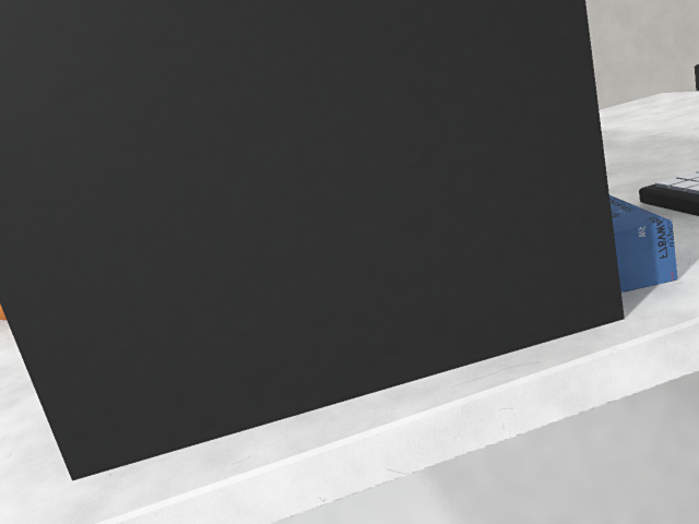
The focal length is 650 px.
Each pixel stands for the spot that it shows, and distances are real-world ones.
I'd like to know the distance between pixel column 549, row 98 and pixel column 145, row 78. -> 0.190 metres
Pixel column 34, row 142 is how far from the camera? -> 0.282 metres
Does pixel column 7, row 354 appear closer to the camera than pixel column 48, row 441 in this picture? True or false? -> false
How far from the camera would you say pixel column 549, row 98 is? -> 0.315 metres
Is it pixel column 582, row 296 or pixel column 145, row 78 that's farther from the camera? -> pixel column 582, row 296
